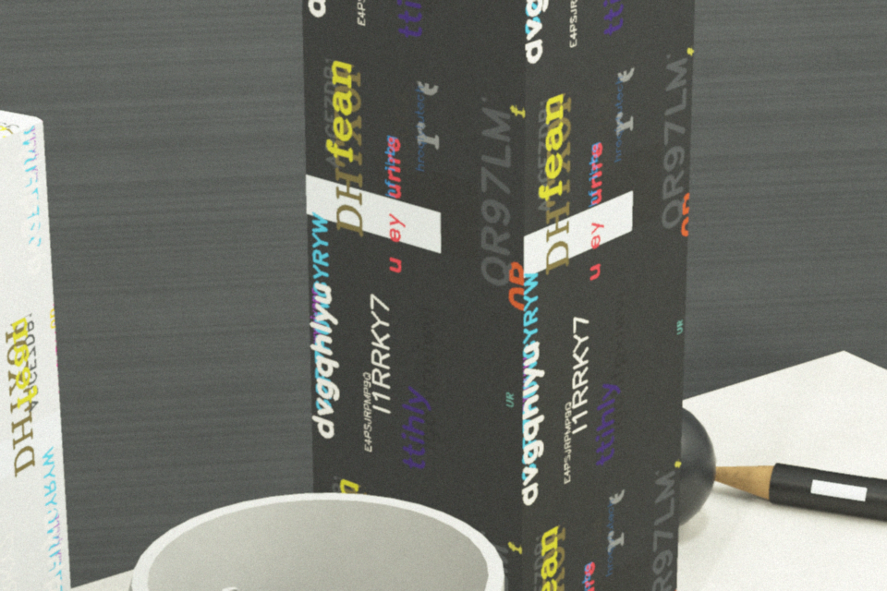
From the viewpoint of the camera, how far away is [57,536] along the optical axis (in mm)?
539

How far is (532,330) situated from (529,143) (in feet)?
0.156

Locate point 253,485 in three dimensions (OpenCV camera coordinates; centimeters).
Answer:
(-7.6, 7.6, 110.4)

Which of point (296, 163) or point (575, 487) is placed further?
point (296, 163)

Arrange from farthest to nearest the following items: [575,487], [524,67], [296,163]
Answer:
[296,163]
[575,487]
[524,67]

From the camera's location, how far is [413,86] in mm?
658

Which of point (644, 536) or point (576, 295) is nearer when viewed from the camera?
point (576, 295)

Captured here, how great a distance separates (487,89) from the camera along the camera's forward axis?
0.642 m

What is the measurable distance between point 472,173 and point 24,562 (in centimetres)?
17.1

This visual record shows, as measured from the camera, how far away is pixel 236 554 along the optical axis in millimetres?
570

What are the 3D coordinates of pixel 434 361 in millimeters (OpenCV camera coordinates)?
(-2, 16, 679)

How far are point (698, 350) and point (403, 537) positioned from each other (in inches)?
21.61

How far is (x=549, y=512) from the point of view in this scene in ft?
2.242

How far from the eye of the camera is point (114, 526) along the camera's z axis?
1.103 meters

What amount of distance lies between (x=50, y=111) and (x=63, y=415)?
0.411ft

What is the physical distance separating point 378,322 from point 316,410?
0.037m

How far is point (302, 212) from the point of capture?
1064 millimetres

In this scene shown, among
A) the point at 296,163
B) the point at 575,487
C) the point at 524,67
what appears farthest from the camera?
the point at 296,163

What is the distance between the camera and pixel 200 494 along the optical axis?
110.2 cm

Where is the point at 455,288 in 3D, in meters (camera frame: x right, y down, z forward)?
(0.003, -0.002, 0.668)

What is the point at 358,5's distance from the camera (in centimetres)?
66.2

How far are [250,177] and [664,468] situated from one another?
1.222 feet

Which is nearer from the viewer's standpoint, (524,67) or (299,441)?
(524,67)
